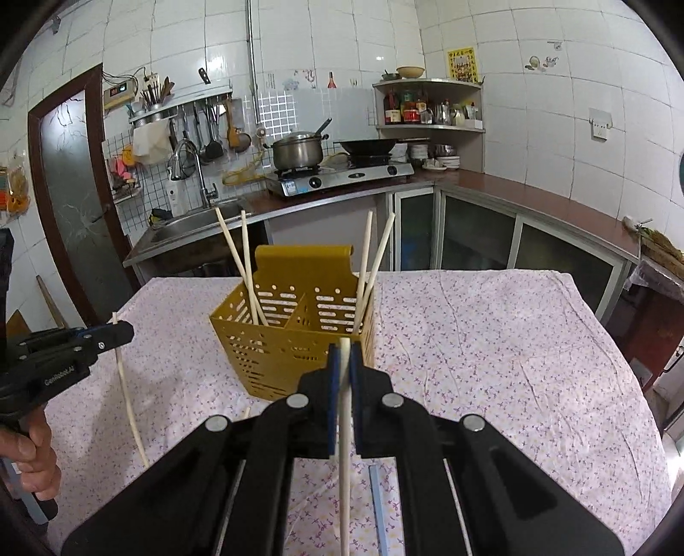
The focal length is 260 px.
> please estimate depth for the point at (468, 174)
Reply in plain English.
Somewhere near 1.48 metres.
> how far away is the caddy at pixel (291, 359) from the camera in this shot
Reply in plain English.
About 0.24 metres from the camera.
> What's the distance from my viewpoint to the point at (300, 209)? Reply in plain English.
The depth is 1.10 metres.
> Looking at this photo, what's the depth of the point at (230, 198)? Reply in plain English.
Looks like 1.37 metres.
